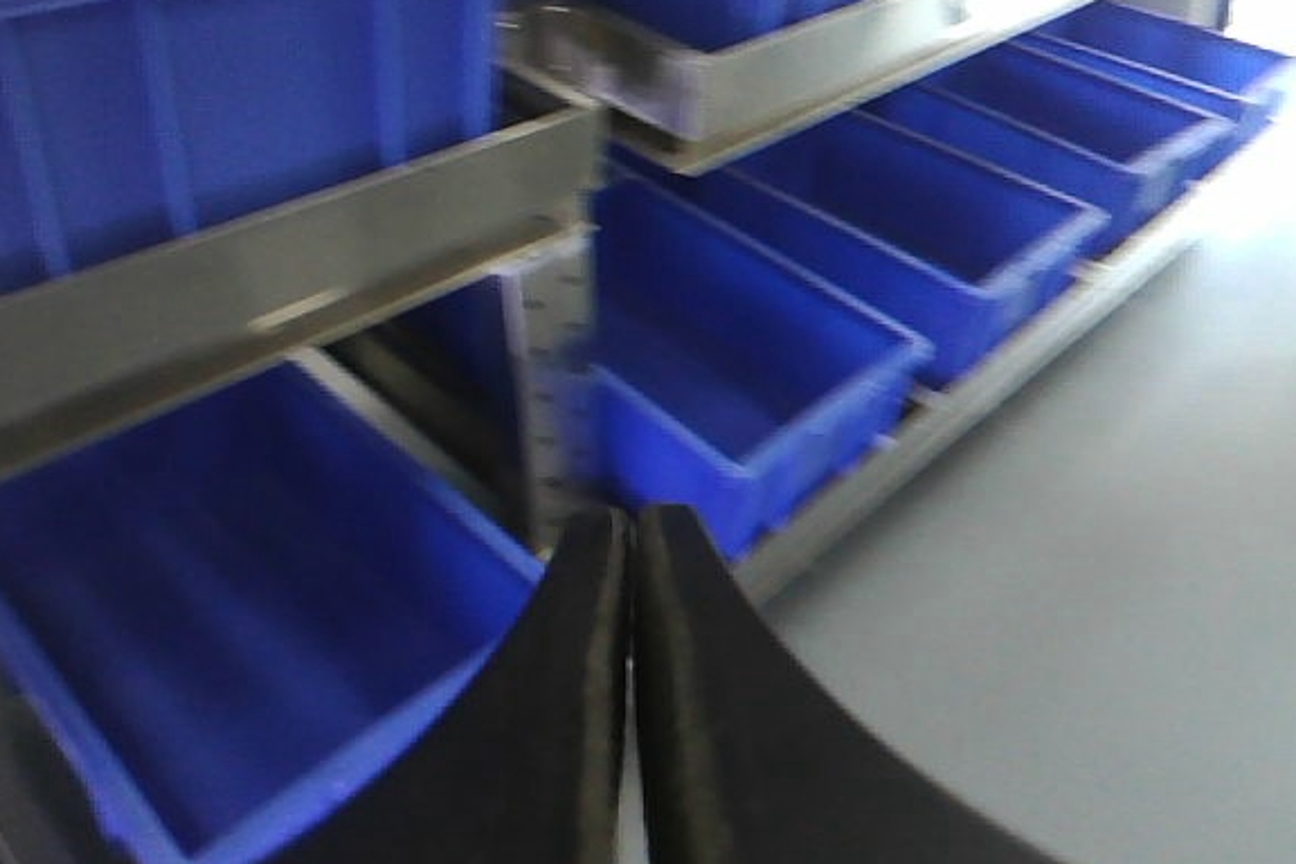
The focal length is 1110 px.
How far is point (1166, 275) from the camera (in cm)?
229.0
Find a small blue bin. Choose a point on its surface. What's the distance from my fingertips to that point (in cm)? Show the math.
Where the fingertips would meet: at (628, 591), depth ≈ 12.0 cm
Small blue bin: at (237, 599), depth ≈ 102.0 cm
Forward = object depth − fingertip depth = 102.0 − 12.0 = 90.0 cm
Right of the fingertips ≈ -35.4 cm
Down from the fingertips ≈ 23.0 cm
Total distance = √(forward² + right² + down²) = √(90.0² + (-35.4)² + 23.0²) = 99.4 cm
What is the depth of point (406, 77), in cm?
67.5
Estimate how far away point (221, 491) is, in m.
1.14
